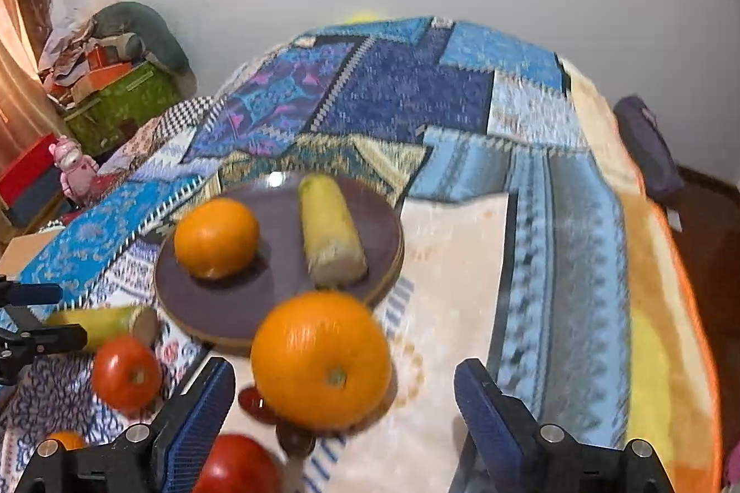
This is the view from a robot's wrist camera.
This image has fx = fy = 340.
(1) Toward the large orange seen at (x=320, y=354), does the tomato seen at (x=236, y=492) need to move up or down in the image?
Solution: up
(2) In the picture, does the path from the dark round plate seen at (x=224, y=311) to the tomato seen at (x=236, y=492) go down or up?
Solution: down
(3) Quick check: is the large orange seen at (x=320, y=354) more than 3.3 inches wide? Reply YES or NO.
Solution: NO
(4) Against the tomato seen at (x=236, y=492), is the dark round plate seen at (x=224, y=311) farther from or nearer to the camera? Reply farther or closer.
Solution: farther
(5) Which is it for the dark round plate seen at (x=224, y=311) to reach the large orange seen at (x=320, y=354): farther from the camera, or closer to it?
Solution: closer
